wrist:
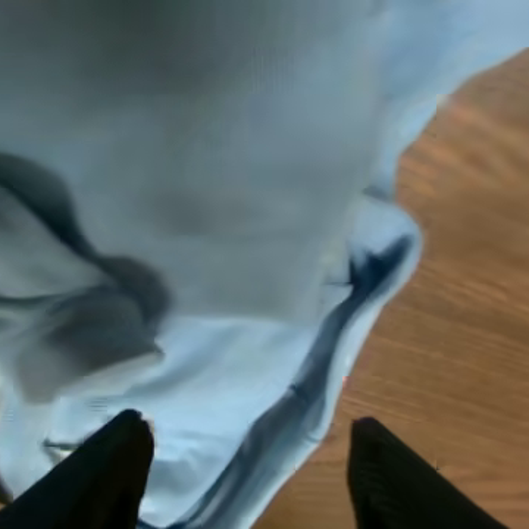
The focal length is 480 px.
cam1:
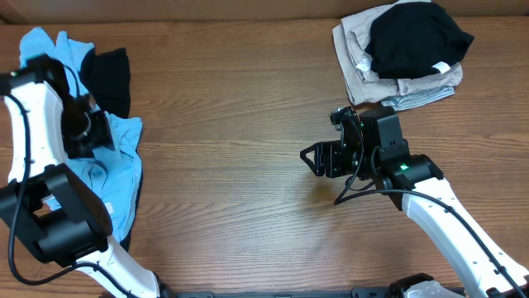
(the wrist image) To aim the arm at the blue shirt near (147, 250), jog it 0.033 m left and 0.008 m up.
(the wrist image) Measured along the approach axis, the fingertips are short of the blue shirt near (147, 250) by 0.070 m.
